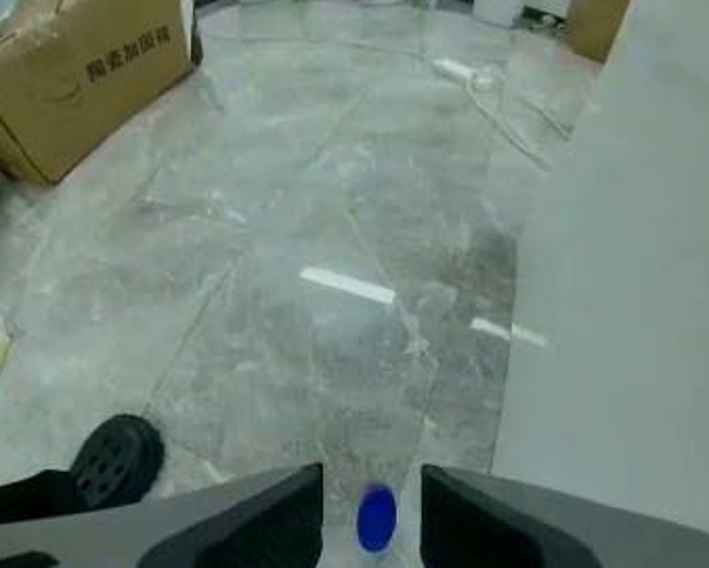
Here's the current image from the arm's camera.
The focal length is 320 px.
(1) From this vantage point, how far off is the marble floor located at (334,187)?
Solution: Around 67.0 cm.
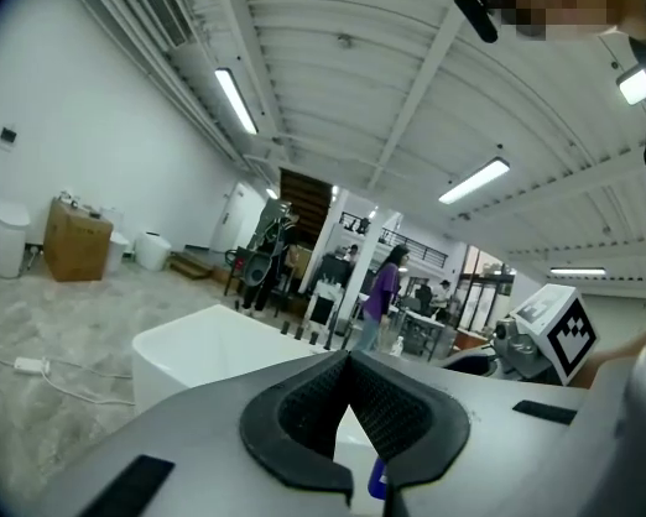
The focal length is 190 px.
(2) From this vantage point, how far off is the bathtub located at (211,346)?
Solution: Around 74.4 cm.
